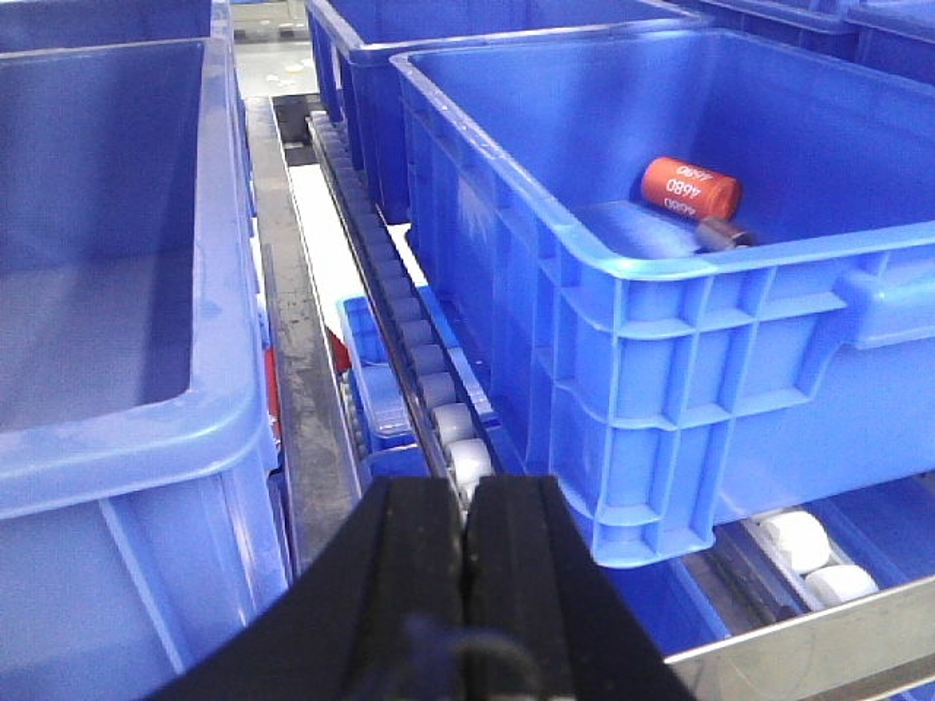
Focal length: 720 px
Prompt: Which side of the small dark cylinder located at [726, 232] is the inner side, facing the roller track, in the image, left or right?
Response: left

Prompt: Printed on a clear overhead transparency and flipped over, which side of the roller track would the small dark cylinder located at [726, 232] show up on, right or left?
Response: left

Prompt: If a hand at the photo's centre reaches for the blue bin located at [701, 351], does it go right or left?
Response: right

